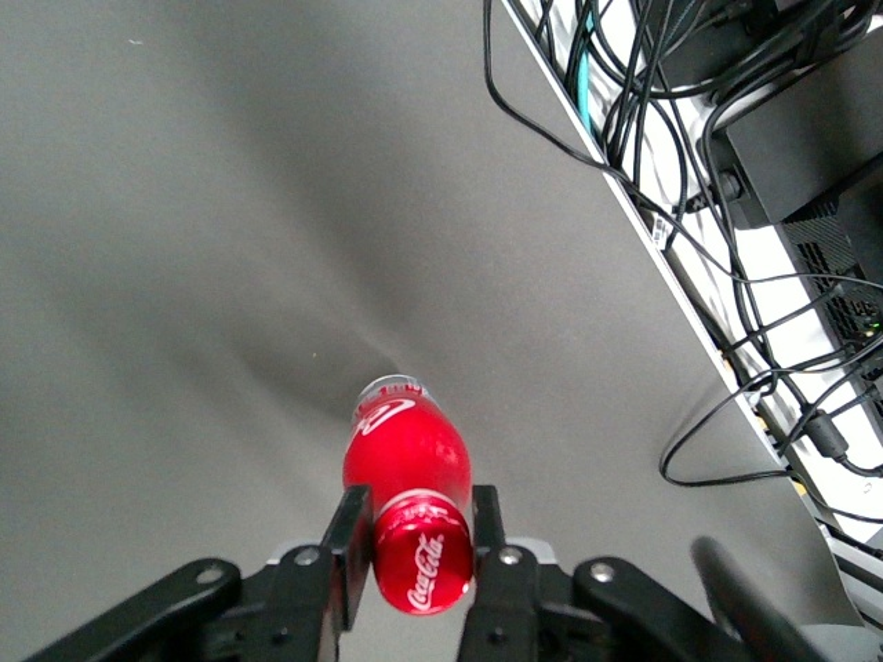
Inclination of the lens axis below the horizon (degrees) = 78
